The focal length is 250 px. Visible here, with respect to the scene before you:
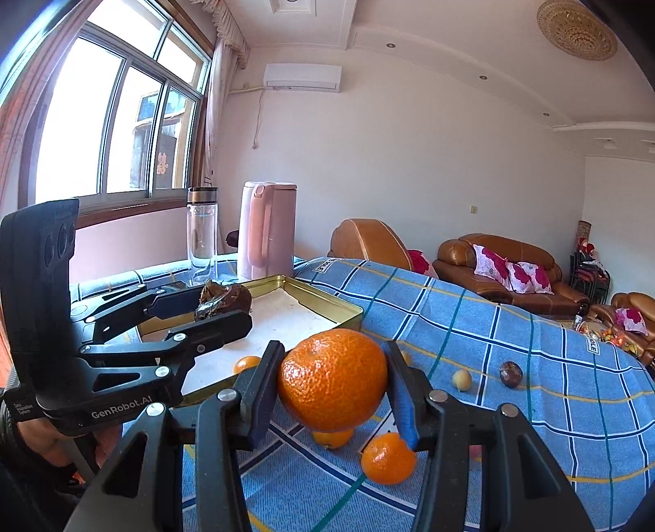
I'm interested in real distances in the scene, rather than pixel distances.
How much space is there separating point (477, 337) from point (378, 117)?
2605mm

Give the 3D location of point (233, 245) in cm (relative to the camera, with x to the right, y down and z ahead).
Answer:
(-85.1, -32.0, 208.8)

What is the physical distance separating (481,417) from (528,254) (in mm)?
3395

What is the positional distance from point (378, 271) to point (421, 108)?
2650mm

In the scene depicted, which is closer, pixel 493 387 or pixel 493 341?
pixel 493 387

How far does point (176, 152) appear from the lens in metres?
1.754

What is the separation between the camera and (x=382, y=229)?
1535 millimetres

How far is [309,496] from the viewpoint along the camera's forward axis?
0.461ft

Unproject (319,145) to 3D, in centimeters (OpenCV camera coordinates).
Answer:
(-11.7, -140.3, 230.5)

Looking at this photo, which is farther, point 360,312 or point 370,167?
point 370,167

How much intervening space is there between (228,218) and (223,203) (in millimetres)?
183

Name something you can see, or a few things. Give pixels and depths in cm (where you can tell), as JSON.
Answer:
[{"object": "blue checked cloth", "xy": [532, 409]}, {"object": "yellow fruit", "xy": [461, 379], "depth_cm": 27.0}, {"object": "dark fruit", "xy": [511, 373], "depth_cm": 26.6}, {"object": "tray", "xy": [344, 313]}]

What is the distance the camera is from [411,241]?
2665 mm

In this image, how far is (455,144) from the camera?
2298 mm

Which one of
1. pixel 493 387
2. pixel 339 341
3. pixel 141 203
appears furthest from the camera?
pixel 141 203

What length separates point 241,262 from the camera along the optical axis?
557 millimetres

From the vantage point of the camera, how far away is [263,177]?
2399mm

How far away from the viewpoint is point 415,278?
50.5 centimetres
